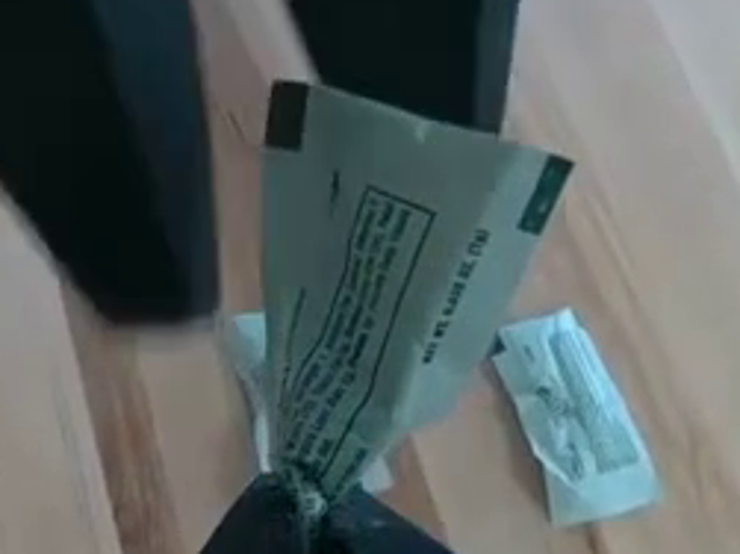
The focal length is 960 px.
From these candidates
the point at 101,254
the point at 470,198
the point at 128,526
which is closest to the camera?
the point at 101,254

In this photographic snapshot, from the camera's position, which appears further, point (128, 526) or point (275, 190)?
point (128, 526)

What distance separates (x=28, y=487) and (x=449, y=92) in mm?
196

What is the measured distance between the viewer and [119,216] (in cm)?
6.8

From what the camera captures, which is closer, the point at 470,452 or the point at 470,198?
the point at 470,198

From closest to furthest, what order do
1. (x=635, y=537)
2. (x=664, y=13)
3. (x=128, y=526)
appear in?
(x=128, y=526) < (x=635, y=537) < (x=664, y=13)

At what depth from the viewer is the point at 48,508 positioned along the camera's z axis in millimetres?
250

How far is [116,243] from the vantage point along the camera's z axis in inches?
2.73

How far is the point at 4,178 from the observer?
0.070m

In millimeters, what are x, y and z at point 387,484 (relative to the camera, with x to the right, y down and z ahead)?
(4, 58, 268)

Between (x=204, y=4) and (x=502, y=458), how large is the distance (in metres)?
0.179

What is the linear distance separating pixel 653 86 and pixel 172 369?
0.190m

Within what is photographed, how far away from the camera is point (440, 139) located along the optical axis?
9.2cm

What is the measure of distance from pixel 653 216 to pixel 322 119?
0.798ft

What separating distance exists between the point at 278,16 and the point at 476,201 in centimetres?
25.7

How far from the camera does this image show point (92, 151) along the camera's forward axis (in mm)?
66

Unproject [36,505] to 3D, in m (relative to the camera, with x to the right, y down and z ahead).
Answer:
(-0.091, 0.063, 0.249)

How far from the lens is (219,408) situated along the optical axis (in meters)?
0.271

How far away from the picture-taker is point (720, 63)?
1.162 feet

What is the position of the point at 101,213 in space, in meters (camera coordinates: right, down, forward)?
(-0.020, -0.005, 0.068)

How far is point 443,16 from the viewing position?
0.102 metres

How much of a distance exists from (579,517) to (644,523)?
0.062ft

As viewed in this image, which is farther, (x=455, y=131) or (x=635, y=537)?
(x=635, y=537)
